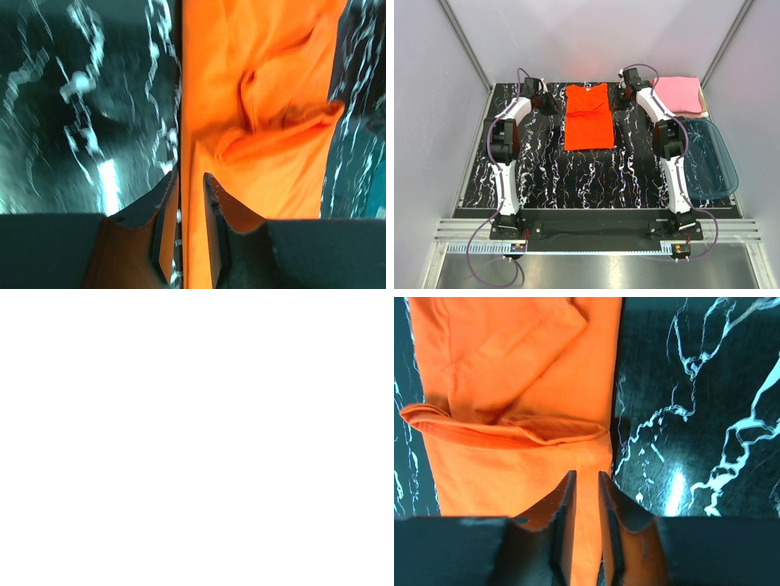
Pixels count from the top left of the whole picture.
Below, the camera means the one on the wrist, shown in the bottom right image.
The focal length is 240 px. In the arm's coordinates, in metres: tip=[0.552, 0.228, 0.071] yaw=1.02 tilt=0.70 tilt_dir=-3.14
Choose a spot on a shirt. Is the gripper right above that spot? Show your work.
Shirt: at (514, 375)
Spot straight below the gripper: (608, 455)
Error right in the image ~ -0.083 m
Error up in the image ~ 0.061 m
Image right, in the arm's axes = (cos(yaw), sin(yaw)) = (cos(1.02), sin(1.02)) = (0.523, 0.852)
Image up, in the arm's axes = (-sin(yaw), cos(yaw)) = (-0.852, 0.523)
Move = error right * image right + error up * image up = -0.083 * (0.523, 0.852) + 0.061 * (-0.852, 0.523) = (-0.095, -0.039) m
Goal = tip + move = (0.552, 0.228) + (-0.095, -0.039) = (0.457, 0.189) m
Length of the move = sqrt((-0.095)**2 + (-0.039)**2) = 0.103 m
Lined up (within 0.02 m)? 0.103 >= 0.02, so no
